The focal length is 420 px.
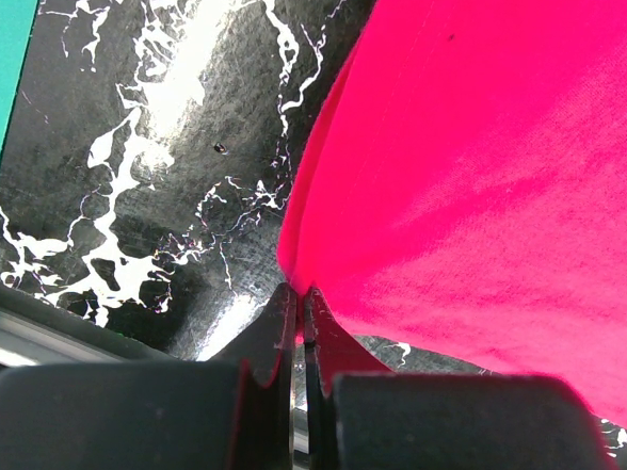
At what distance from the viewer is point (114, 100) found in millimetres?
137

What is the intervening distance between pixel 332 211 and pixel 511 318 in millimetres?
93

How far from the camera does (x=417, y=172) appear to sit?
0.489 feet

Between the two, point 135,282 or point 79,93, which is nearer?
point 79,93

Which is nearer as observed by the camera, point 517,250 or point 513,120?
point 513,120

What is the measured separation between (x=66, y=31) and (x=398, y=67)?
4.05 inches

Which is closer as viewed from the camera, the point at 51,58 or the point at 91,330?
the point at 51,58

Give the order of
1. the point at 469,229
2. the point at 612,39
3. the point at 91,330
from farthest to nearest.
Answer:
the point at 91,330 → the point at 469,229 → the point at 612,39

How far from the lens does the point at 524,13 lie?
12.3 cm

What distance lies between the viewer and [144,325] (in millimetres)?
188

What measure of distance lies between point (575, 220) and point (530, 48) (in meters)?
0.07

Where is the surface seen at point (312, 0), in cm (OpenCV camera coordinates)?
(0.0, -6.8, 12.1)

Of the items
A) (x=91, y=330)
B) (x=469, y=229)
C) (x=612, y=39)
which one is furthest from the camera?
(x=91, y=330)

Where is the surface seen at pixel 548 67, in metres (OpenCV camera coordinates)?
(0.073, -0.052, 0.130)

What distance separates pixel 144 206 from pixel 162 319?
5.7 cm

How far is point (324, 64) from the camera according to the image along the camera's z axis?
0.13m

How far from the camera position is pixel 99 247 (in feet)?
0.55

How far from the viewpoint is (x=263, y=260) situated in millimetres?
168

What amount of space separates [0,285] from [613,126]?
260mm

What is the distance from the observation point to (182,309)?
182 mm

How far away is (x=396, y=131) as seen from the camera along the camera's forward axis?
5.61 inches

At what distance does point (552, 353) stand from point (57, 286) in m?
0.22

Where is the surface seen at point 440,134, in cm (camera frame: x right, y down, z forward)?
(4.3, -3.4, 14.2)
